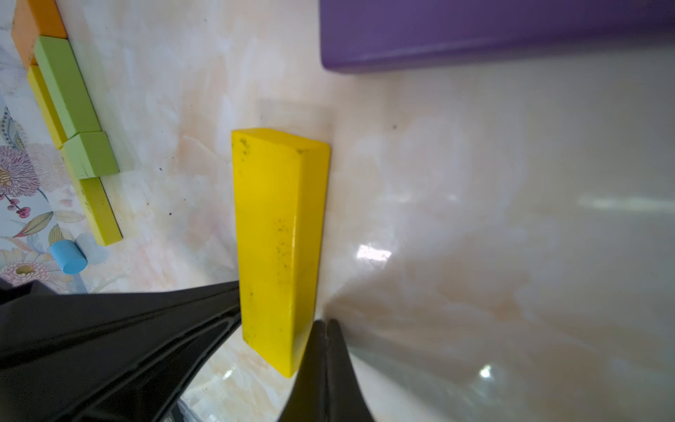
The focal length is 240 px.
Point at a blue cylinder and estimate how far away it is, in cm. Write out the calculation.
Position in the image: (69, 255)
Edge pixels: (58, 241), (79, 272)
Size in pixels = sqrt((79 - 58)^2 + (272 - 241)^2) = 37 px
Real size ≈ 6.0 cm
Distance from the camera = focal length * real size / size in pixels = 240 * 6.0 / 37 = 38.9 cm
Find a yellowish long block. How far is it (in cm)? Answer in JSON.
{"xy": [98, 209], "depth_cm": 21.7}
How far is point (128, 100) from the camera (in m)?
0.142
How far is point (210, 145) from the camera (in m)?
0.108
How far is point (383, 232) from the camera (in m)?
0.072
